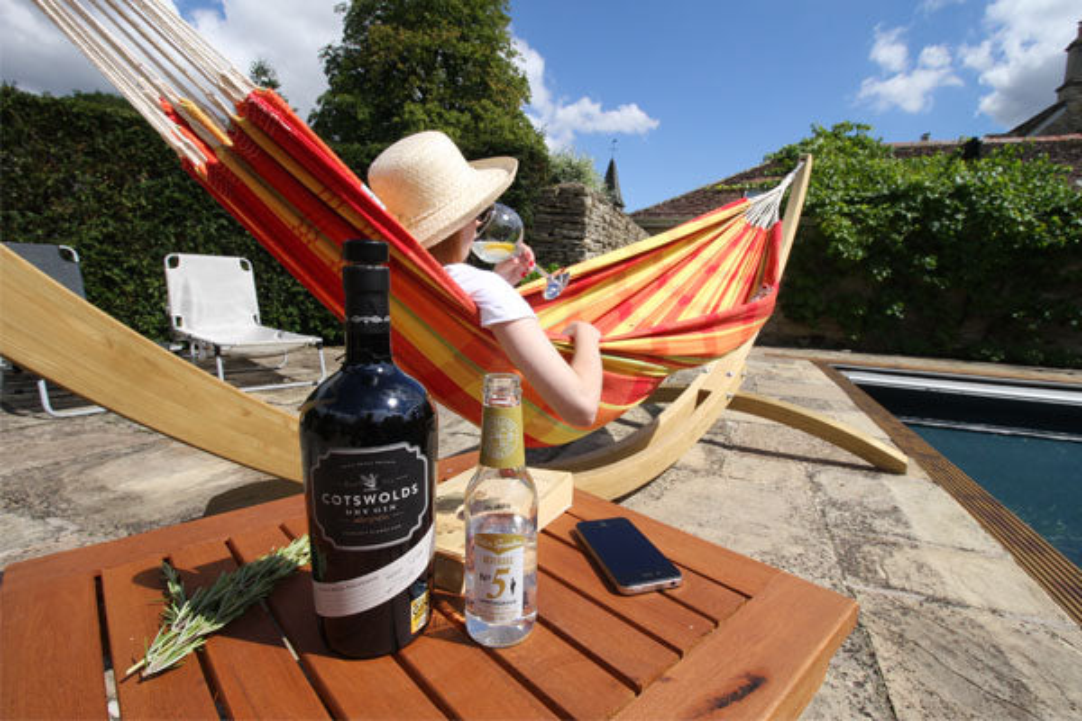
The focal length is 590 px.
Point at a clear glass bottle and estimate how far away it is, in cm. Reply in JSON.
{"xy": [500, 525], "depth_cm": 41.5}
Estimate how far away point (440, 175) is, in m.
0.734
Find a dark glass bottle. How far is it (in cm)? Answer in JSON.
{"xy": [370, 478], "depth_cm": 36.1}
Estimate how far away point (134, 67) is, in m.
0.618
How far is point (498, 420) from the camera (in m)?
0.391
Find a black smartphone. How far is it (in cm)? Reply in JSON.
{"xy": [626, 556], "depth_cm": 49.8}
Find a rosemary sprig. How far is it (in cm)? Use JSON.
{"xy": [213, 604], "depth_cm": 42.4}
